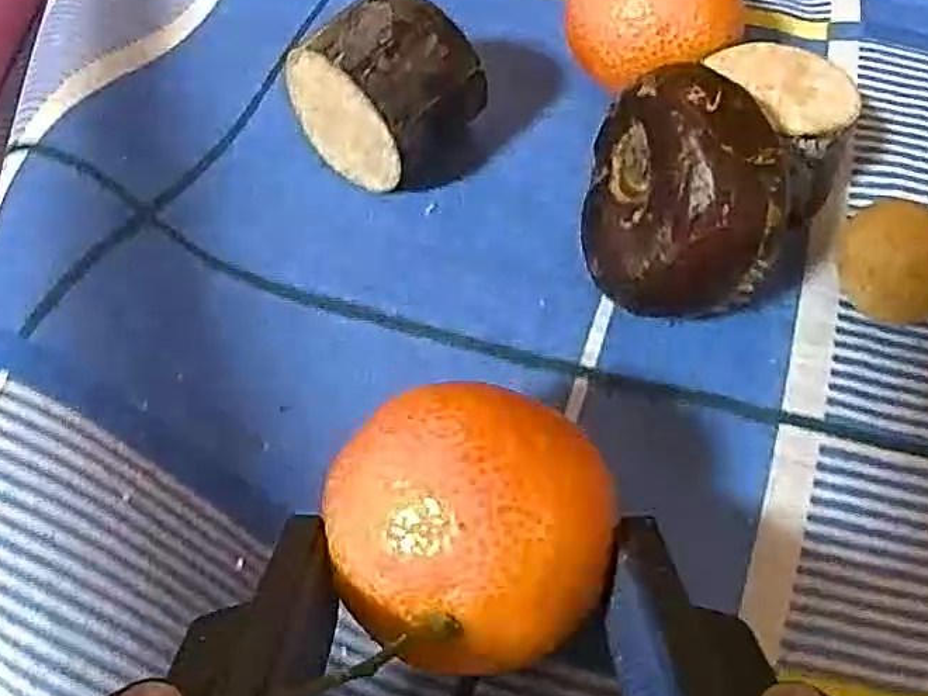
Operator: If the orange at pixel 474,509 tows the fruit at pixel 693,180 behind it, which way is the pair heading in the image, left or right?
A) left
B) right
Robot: A
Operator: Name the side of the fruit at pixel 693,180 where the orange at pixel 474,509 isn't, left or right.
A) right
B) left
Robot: A
